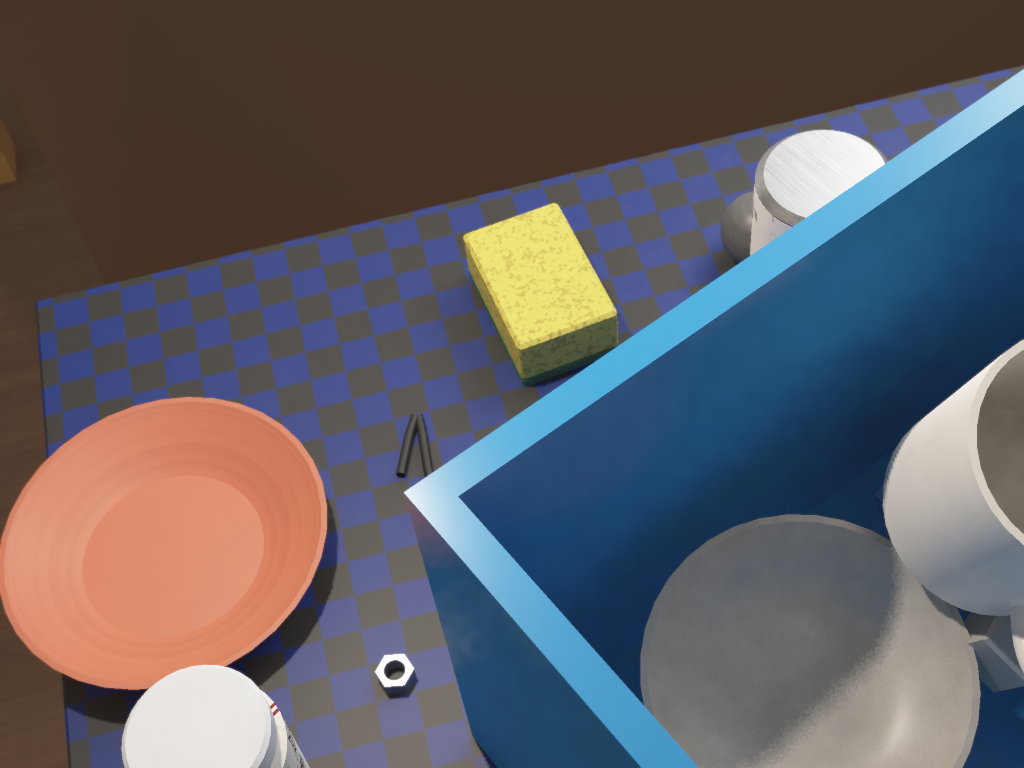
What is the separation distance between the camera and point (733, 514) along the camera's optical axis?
69.9 centimetres

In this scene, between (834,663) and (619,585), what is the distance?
97mm

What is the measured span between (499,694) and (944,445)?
0.635 ft

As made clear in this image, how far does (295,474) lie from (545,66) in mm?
454

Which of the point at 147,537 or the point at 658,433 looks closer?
the point at 658,433

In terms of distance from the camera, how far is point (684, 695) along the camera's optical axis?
0.627 metres

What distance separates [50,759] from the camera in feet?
5.691

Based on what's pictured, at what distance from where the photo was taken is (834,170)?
0.729 m

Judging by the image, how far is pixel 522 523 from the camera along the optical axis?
1.879 ft

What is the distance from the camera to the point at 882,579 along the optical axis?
0.639 metres

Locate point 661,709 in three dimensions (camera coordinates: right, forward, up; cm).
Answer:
(6.0, 61.4, -13.1)

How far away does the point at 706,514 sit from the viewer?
679mm

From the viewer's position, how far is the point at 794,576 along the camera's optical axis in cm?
64.8

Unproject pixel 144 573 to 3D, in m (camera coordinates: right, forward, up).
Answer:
(-0.185, 0.772, -0.096)

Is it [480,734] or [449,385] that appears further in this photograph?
[449,385]

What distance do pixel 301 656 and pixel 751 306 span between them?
0.301 metres

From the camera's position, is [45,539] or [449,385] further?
[449,385]
